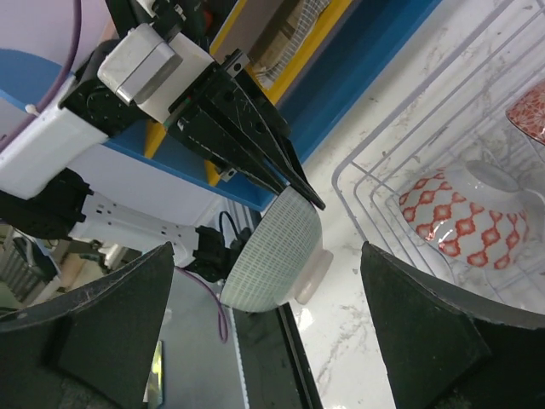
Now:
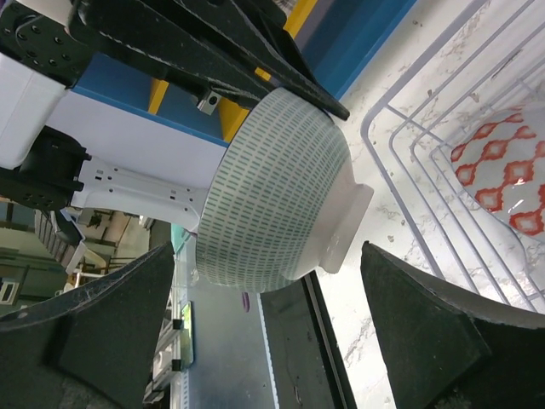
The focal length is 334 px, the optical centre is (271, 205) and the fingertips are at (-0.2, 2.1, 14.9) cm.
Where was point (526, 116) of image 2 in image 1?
[446, 175]
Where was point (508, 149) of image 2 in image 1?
[435, 197]
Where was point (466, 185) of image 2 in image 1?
[409, 221]
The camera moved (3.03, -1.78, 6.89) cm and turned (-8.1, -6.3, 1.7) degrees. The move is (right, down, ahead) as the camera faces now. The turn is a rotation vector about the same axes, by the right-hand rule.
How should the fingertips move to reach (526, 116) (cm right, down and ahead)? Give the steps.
In image 1: (446, 175)
Lens distortion: small
With the camera's turn undone = (446, 175) rotated by (8.1, 6.3, -1.7) degrees = (499, 116)
Parallax in x = 499 - 526 = -27 px
Pixels from centre = 499 - 271 = 228 px
Depth = (focal length · move right - pixels from centre · move ahead) / parallax = (334 · 3.03 - 228 · 6.89) / (-27) = (1012.02 - 1570.92) / (-27) = -558.9 / (-27) = 20.7 cm
Right of the camera ≈ 16.1 cm
Down from the camera ≈ -5.6 cm
Offset = (right, down, depth) - fingertips = (16.1, -5.6, 20.7) - (-0.2, 2.1, 14.9) = (16.3, -7.7, 5.8) cm
Between the fingers? no
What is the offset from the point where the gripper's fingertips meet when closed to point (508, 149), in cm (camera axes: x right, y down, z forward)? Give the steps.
In image 1: (435, 197)
Lens distortion: small
With the camera's turn undone = (435, 197) rotated by (8.1, 6.3, -1.7) degrees = (485, 141)
Parallax in x = 485 - 508 = -23 px
Pixels from centre = 485 - 271 = 214 px
Depth = (focal length · move right - pixels from centre · move ahead) / parallax = (334 · 3.03 - 214 · 6.89) / (-23) = (1012.02 - 1474.46) / (-23) = -462.44 / (-23) = 20.1 cm
Right of the camera ≈ 14.5 cm
Down from the camera ≈ -3.4 cm
Offset = (right, down, depth) - fingertips = (14.5, -3.4, 20.1) - (-0.2, 2.1, 14.9) = (14.7, -5.5, 5.2) cm
Between the fingers? no
